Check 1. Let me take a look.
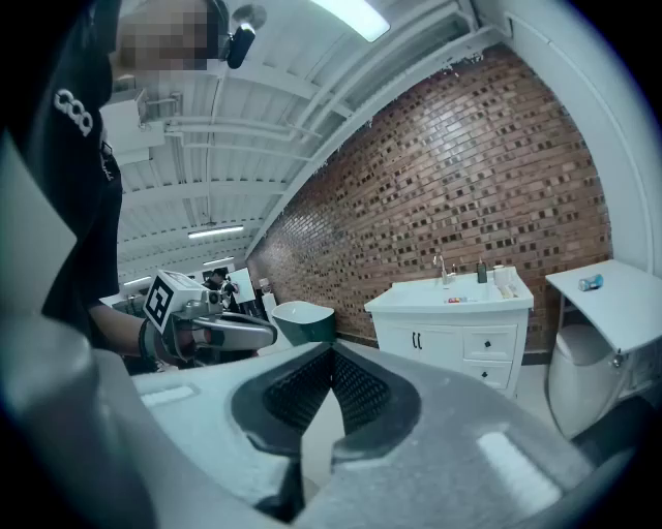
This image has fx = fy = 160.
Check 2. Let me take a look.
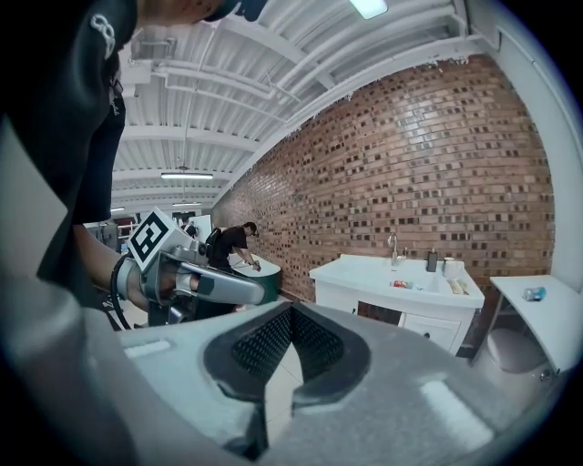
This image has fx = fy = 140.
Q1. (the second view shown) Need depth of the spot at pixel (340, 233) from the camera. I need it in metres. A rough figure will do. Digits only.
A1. 1.3

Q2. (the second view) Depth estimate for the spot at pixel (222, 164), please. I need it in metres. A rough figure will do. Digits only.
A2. 3.2

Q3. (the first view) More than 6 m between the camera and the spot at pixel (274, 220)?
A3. no

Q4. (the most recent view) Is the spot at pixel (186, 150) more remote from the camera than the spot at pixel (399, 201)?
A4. yes

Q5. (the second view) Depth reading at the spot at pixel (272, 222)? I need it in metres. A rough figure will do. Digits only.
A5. 2.2

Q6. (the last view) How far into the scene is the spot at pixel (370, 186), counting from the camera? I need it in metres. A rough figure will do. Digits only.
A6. 1.1

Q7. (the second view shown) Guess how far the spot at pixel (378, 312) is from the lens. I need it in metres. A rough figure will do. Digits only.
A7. 0.6

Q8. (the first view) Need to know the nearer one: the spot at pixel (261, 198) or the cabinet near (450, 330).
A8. cabinet near (450, 330)

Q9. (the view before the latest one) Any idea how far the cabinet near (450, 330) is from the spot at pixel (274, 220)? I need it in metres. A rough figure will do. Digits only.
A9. 3.5

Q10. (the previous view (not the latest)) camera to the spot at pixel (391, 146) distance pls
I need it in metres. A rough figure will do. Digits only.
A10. 1.2

